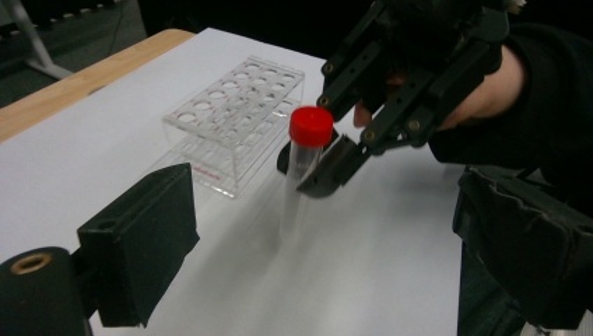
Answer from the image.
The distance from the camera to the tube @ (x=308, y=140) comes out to 143 mm.
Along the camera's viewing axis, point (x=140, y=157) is 346 mm out.
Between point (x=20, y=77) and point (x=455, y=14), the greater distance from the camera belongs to point (x=20, y=77).
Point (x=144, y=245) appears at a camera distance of 73 mm.
